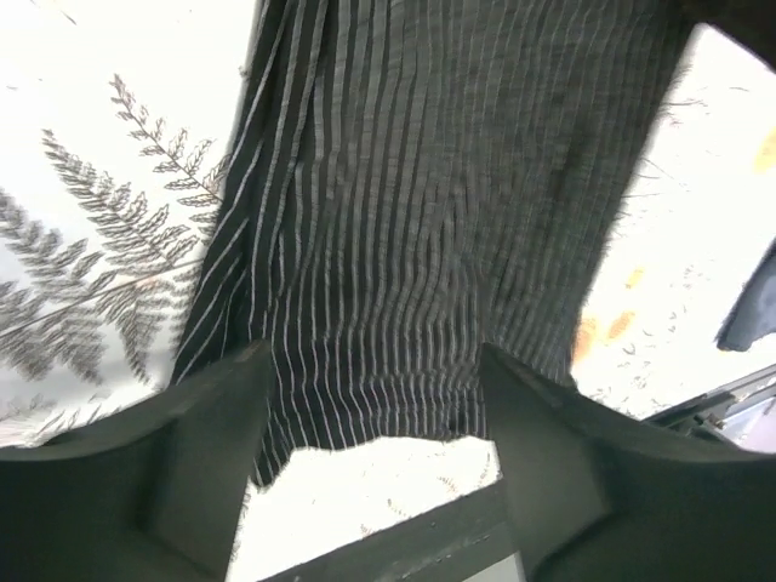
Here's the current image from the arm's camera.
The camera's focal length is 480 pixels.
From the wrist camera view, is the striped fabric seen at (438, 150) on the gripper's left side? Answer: No.
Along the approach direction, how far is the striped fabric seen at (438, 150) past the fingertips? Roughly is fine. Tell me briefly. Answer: 51 mm more.
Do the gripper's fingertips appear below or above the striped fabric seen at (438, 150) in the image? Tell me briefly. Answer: The gripper's fingertips appear below the striped fabric seen at (438, 150) in the image.
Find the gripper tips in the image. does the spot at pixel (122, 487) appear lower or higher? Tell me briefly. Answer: In the image, the spot at pixel (122, 487) appears lower than the gripper tips.
